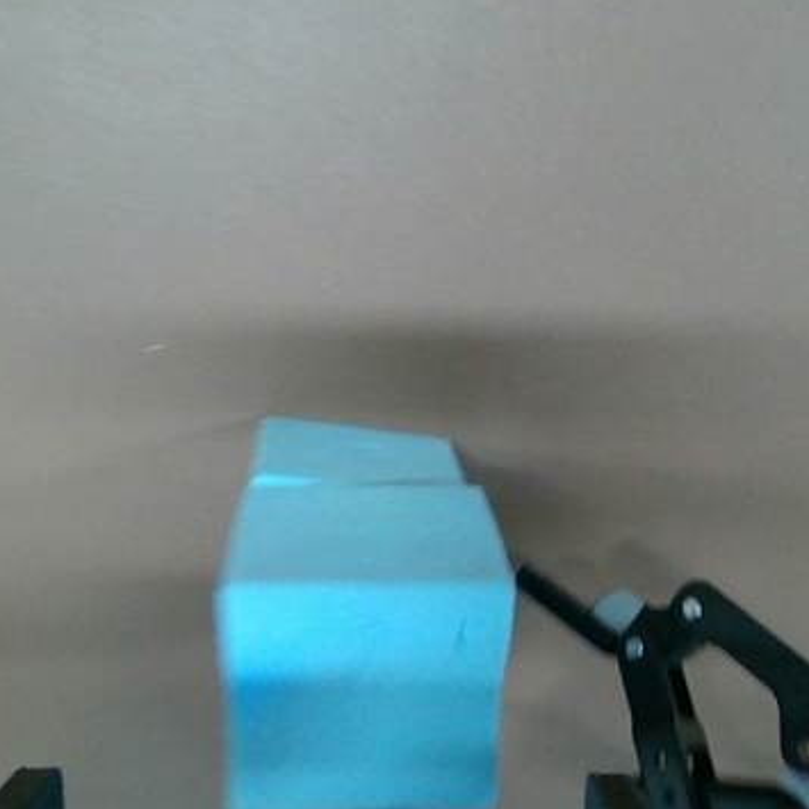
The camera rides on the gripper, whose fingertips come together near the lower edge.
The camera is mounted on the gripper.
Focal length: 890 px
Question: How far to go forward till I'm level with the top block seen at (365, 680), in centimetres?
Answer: 2.4 cm

